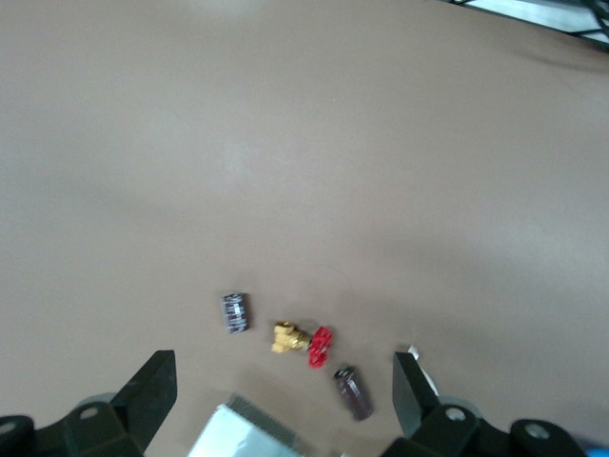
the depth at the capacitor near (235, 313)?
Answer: About 18.7 inches.
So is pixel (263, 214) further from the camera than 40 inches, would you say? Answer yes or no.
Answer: no
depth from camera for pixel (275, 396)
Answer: Depth: 19.8 inches.
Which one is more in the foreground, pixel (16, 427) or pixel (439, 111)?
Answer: Pixel (16, 427), I think.
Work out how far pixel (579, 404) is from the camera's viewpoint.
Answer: About 17.9 inches from the camera.
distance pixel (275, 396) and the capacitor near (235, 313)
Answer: Around 5.2 inches.
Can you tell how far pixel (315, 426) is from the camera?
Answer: Maybe 19.6 inches.
